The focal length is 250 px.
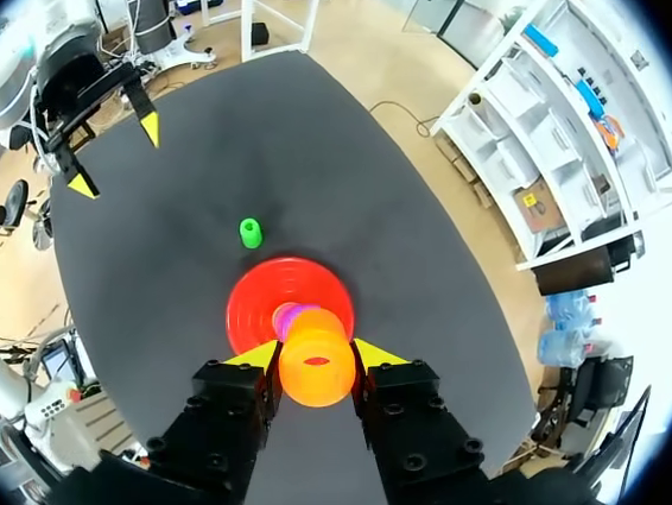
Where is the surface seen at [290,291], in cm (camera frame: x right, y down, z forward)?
(-5.8, 5.0, 31.6)

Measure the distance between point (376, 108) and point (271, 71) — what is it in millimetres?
1223

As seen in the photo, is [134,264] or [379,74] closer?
[134,264]

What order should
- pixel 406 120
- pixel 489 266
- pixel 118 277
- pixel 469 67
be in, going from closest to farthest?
1. pixel 118 277
2. pixel 489 266
3. pixel 406 120
4. pixel 469 67

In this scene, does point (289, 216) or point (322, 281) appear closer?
point (322, 281)

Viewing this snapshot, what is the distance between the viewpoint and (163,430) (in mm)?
240

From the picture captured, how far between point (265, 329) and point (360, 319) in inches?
5.31

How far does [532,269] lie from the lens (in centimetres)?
142.0

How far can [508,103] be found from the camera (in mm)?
886

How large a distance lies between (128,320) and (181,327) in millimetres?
95

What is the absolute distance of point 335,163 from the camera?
0.40 m

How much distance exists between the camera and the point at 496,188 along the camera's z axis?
4.065 feet

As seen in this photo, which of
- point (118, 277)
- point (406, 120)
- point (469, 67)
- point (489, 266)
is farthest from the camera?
point (469, 67)

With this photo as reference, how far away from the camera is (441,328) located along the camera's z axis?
37.6 cm

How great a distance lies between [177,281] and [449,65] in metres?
2.91

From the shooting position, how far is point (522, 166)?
1067mm

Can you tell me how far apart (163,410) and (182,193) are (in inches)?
13.44

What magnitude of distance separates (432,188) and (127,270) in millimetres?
1467

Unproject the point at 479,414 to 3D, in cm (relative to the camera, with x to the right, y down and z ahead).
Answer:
(28.1, 31.1, 35.2)

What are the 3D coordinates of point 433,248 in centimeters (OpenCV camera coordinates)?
(16.7, -0.6, 40.6)

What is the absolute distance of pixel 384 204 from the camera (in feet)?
1.32

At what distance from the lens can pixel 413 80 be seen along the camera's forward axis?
5.356ft

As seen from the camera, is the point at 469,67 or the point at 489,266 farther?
the point at 469,67
